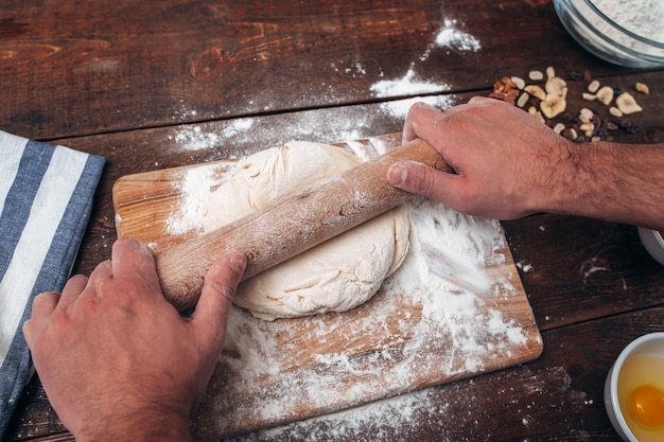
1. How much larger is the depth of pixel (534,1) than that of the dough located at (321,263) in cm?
Approx. 26.2 cm.
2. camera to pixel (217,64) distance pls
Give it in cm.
Approx. 81.1 cm.
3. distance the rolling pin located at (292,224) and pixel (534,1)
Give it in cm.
Approx. 54.0 cm.
